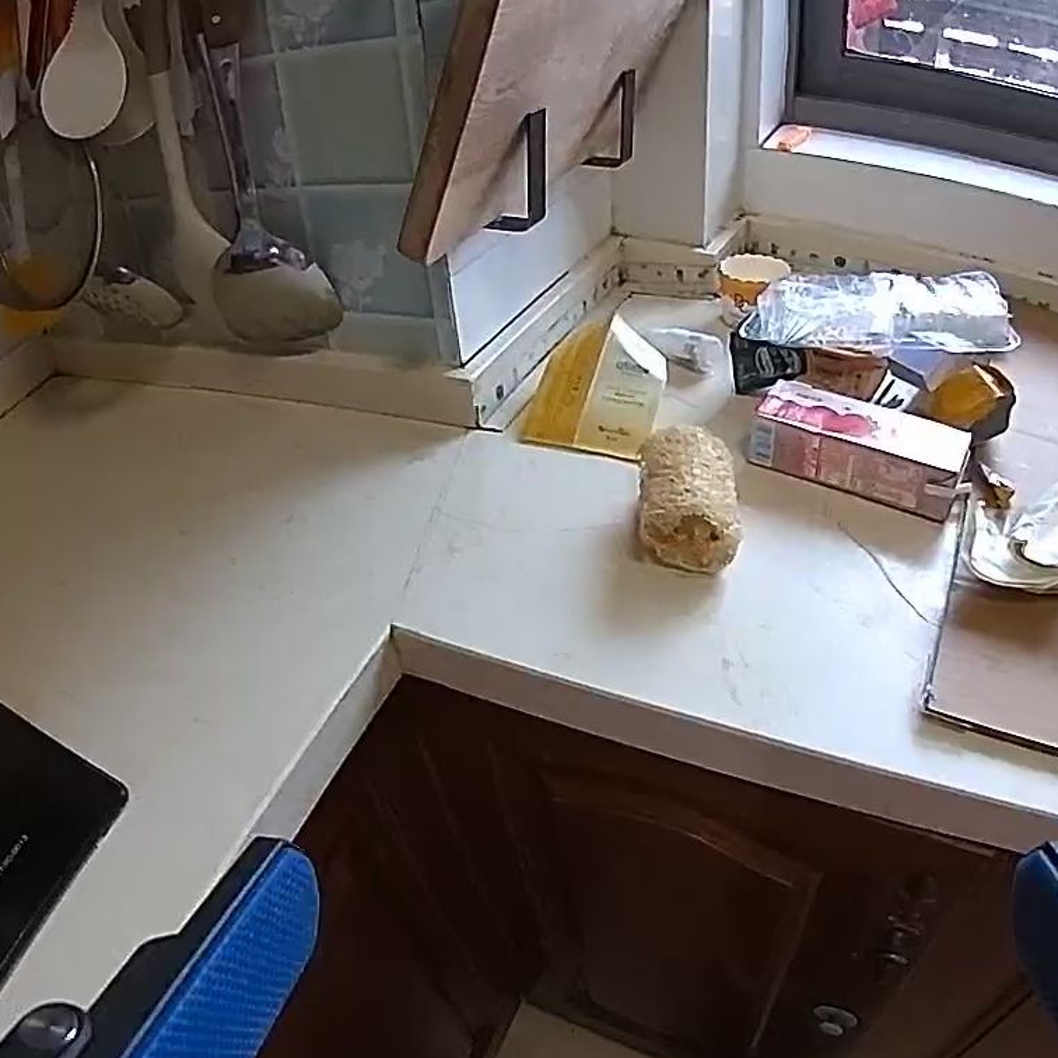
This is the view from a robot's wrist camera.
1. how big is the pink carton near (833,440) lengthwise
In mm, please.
132 millimeters
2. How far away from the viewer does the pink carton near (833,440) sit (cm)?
50.6 centimeters
